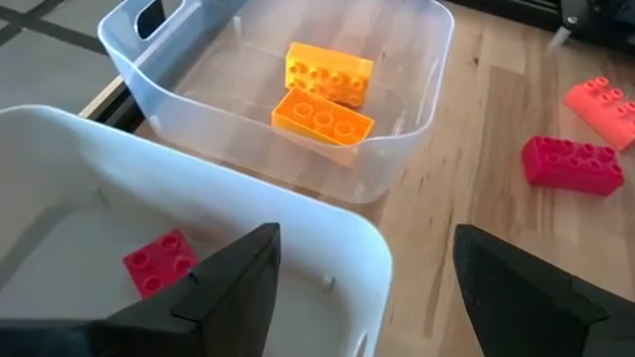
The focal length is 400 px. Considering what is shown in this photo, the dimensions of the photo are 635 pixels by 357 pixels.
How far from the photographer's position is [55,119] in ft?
0.626

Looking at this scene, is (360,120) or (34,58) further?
(34,58)

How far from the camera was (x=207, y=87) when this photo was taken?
0.312 metres

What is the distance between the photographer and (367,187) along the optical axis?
0.248m

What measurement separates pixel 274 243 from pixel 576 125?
0.329 metres

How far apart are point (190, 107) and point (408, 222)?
0.497ft

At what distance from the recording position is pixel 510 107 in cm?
33.2

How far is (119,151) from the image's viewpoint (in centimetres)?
19.5

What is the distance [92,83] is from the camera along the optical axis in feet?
4.814

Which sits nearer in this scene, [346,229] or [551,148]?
[346,229]

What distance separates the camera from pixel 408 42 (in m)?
0.331

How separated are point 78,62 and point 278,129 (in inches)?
63.61

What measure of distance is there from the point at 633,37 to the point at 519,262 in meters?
0.423

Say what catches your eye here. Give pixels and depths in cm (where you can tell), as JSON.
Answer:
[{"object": "yellow block", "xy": [329, 72], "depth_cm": 29.2}, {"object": "white bin", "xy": [309, 216], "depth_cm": 17.9}, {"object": "orange block", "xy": [324, 118], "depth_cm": 27.4}, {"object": "clear bin", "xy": [427, 22]}]

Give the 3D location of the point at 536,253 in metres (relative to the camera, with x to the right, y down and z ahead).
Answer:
(0.143, 0.049, 0.255)

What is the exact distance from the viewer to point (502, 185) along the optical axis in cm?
28.4

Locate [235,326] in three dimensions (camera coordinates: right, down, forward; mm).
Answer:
(-14, 26, 71)

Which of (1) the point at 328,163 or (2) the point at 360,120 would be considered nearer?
(1) the point at 328,163
